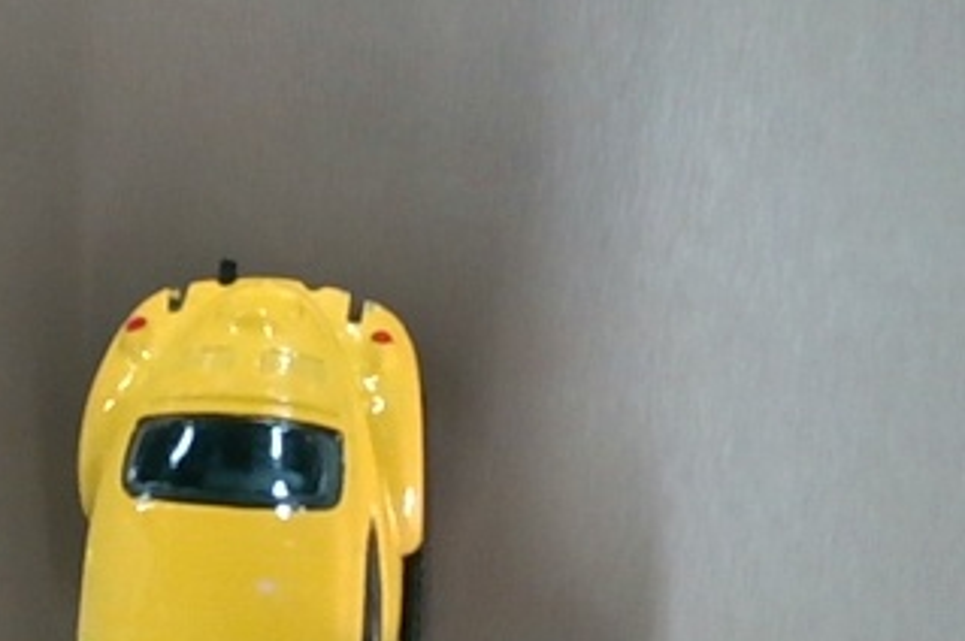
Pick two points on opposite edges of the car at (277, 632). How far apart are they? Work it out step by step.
Actual size ≈ 3.9 cm
Edges: (78, 624), (399, 637)
Size in pixels = √((399 − 78)² + (637 − 624)²) = 321 px
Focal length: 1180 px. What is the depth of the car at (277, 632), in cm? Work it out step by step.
Depth = focal length × actual size ÷ size in pixels = 1180 × 3.9 ÷ 321 = 14.3 cm
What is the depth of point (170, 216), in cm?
16.9
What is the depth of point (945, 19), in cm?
15.6
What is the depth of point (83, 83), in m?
0.170
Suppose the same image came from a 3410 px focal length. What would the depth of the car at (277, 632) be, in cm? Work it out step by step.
Depth = focal length × actual size ÷ size in pixels = 3410 × 3.9 ÷ 321 = 41.4 cm
